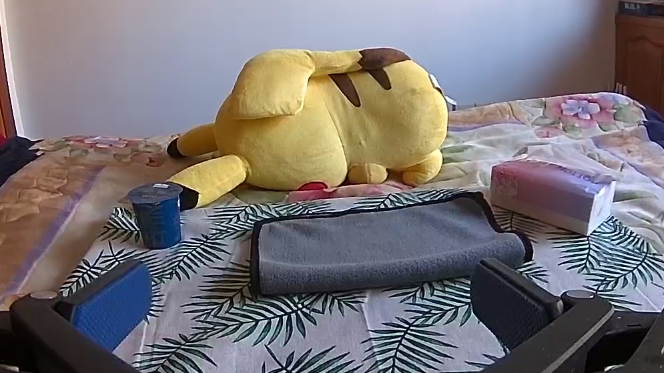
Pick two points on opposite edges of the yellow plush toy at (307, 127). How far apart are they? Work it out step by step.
Actual size: about 21.6 cm
Edges: (300, 50), (313, 181)
Size in pixels = sqrt((313 - 300)^2 + (181 - 50)^2) = 132 px
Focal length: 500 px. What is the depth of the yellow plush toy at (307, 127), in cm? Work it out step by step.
Distance = focal length * actual size / size in pixels = 500 * 21.6 / 132 = 81.8 cm
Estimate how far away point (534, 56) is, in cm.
182.5
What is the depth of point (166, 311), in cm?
45.6
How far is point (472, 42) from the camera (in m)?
1.81
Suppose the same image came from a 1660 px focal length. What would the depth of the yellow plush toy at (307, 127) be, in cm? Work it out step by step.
Distance = focal length * actual size / size in pixels = 1660 * 21.6 / 132 = 271.6 cm
